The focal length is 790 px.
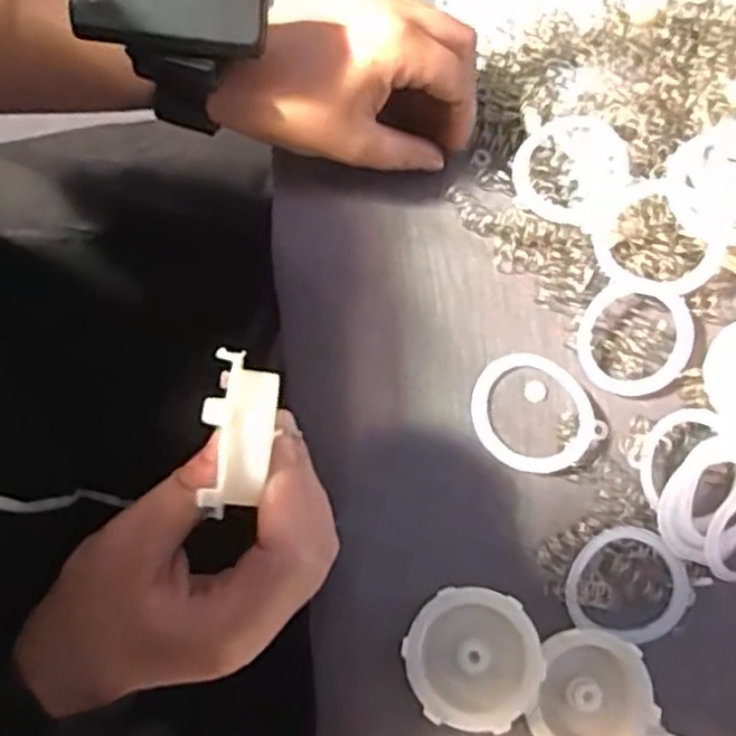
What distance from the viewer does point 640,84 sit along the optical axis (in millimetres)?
382

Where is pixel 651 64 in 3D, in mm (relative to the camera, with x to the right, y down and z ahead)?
(138, -148, 383)

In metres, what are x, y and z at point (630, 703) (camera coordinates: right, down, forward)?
(0.111, 0.142, 0.340)

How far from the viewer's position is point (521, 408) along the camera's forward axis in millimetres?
366

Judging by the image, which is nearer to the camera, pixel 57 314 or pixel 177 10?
pixel 177 10

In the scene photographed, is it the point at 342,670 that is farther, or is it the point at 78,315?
the point at 78,315

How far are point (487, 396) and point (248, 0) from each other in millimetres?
193

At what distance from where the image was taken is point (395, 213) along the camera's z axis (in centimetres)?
37.5

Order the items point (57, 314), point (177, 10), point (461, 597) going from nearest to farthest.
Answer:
point (177, 10), point (461, 597), point (57, 314)

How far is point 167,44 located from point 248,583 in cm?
19.3

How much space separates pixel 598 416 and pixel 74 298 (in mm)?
299

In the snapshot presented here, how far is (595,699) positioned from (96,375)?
1.000ft

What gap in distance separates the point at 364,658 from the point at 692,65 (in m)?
0.318

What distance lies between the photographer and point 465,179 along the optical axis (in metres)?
0.381

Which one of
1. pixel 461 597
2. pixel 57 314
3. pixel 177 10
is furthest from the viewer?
pixel 57 314

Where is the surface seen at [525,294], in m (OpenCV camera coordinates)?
(0.074, -0.034, 0.370)

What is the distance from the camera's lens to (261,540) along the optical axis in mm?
243

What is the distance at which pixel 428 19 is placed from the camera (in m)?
0.330

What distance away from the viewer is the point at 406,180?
0.376 meters

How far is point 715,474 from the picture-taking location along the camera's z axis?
0.368 meters

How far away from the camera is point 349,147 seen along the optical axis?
13.34 inches

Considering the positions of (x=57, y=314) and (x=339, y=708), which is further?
(x=57, y=314)

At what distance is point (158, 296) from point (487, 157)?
0.707ft
